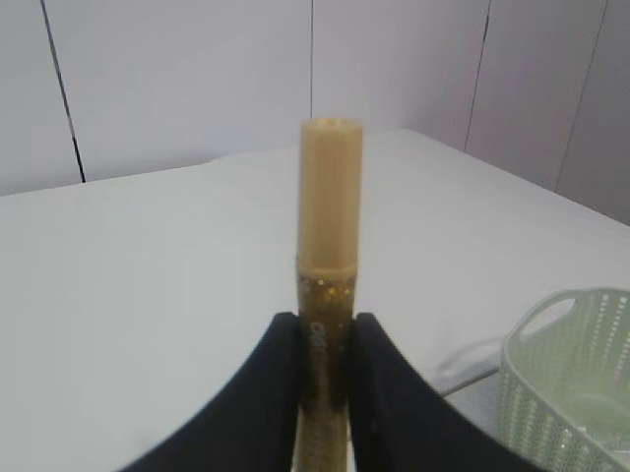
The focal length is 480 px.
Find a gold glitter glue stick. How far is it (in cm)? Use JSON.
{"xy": [330, 197], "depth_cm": 9.7}
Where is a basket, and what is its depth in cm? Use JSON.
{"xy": [581, 383], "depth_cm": 38.5}
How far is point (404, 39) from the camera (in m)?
0.903
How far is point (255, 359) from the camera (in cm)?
9.4
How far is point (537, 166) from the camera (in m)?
1.198
